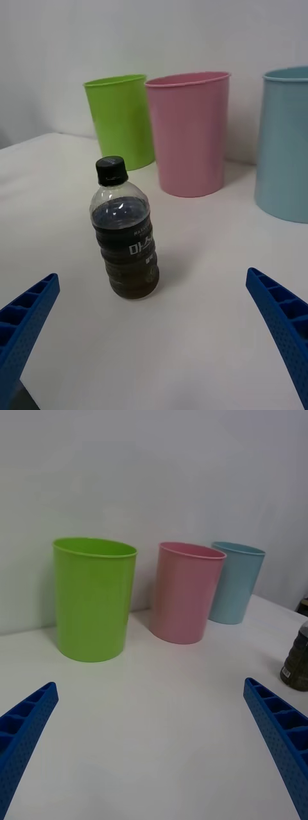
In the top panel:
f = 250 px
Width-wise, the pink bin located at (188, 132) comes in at 0.138 meters.
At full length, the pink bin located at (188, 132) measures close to 0.264 meters.
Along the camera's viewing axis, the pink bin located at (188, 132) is 0.451 meters out.
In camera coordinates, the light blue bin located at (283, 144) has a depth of 0.372 meters.
